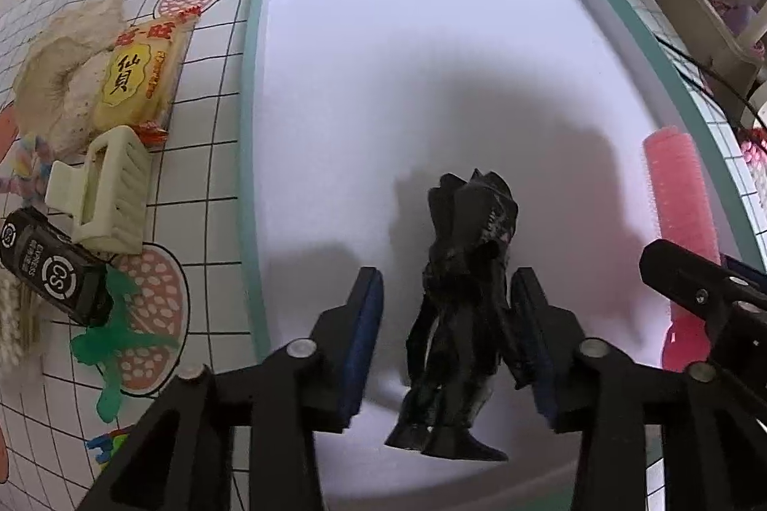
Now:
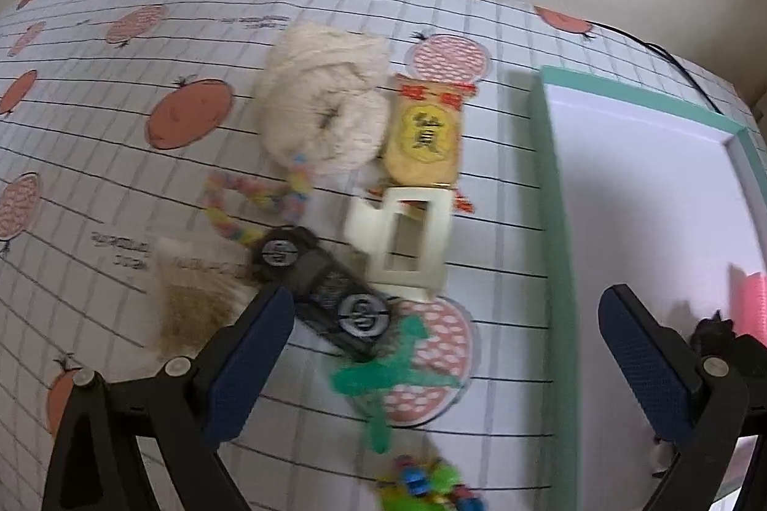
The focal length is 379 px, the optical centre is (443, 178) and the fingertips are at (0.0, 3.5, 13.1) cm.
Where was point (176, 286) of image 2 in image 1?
out of view
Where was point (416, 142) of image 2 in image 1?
[114, 88]
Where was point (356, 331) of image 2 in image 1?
[57, 295]
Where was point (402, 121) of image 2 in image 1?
[110, 72]
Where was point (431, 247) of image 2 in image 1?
[100, 193]
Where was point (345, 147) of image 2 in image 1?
[66, 118]
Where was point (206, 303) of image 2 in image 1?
out of view
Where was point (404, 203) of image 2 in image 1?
[96, 154]
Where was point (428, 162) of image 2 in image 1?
[119, 104]
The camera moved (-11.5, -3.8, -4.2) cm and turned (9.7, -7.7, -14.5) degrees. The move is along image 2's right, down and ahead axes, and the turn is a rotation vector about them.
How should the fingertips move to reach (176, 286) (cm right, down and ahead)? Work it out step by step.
Match in image 1: out of view, so can't triangulate
Depth ≈ 13.1 cm
Right of the camera ≈ -11.8 cm
Down from the camera ≈ 4.7 cm
Offset = (right, down, depth) - fingertips = (-11.8, 4.7, 13.1) - (0.0, 3.5, 13.1) = (-11.8, 1.2, 0.0) cm
Would closing now pinch that exact spot? no
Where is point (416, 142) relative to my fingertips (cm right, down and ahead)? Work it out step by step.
Match in image 1: (114, 88)
Lens distortion: too large to triangulate
Depth ≈ 19.9 cm
Right of the camera = (x - centre x) · depth / focal length = (416 - 443) · 19.9 / 379 = -1.4 cm
Down from the camera = (y - centre y) · depth / focal length = (142 - 178) · 19.9 / 379 = -1.9 cm
Offset = (right, down, depth) - fingertips = (-1.4, -1.9, 19.9) - (0.0, 3.5, 13.1) = (-1.4, -5.4, 6.8) cm
Would closing now pinch that exact spot? no
